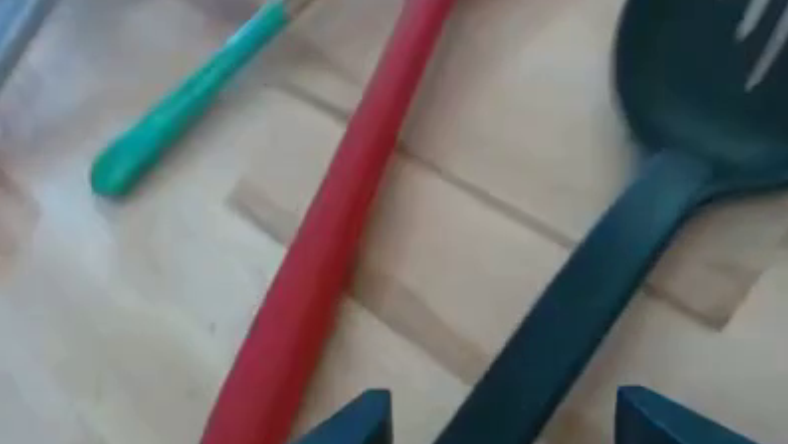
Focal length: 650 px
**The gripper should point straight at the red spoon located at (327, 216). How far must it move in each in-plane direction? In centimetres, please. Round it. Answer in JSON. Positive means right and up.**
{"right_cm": -5, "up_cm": 2}

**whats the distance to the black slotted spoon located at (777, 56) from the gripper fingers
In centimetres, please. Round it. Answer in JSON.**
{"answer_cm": 11}

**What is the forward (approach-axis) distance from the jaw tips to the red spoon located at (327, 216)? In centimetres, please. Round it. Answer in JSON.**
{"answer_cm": 8}

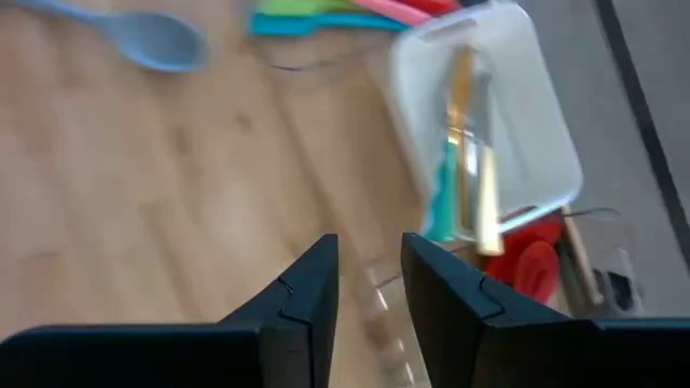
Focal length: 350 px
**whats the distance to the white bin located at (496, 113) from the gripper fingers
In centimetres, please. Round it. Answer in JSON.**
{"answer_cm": 35}

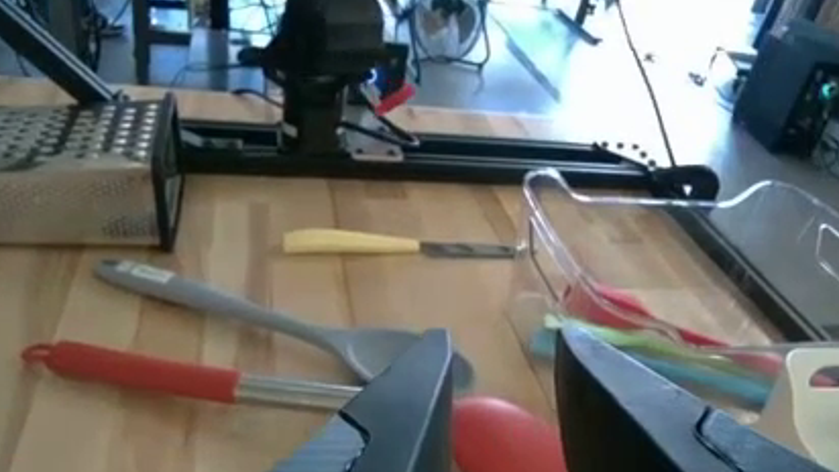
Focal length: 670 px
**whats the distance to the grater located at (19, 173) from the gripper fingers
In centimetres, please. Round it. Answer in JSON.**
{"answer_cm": 45}

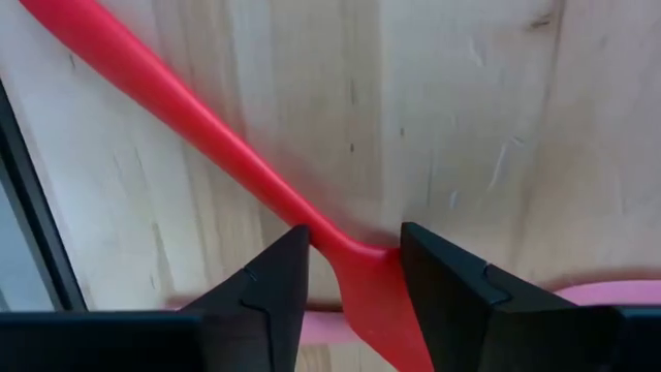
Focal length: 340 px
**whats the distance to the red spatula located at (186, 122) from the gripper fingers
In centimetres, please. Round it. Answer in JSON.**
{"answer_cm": 6}

